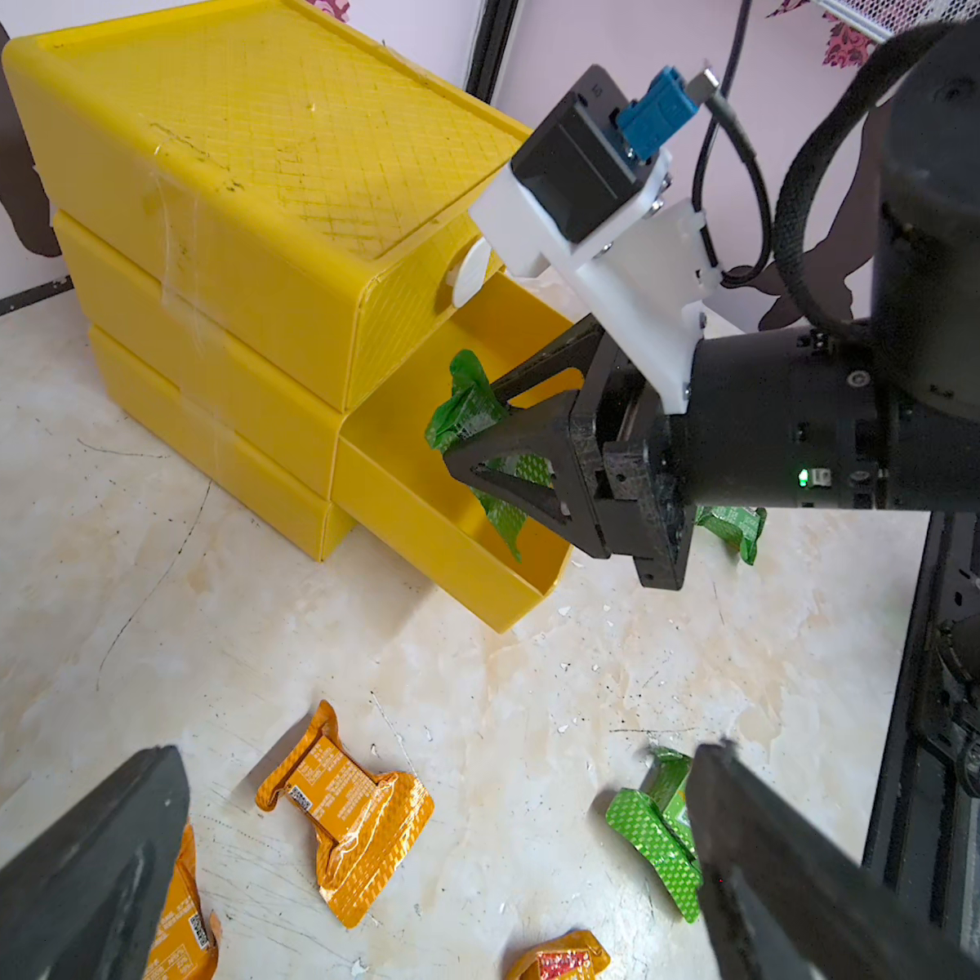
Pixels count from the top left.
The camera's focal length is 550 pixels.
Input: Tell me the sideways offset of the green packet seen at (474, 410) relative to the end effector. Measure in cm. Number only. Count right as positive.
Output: 2.3
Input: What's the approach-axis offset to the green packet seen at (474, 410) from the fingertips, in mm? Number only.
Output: 170
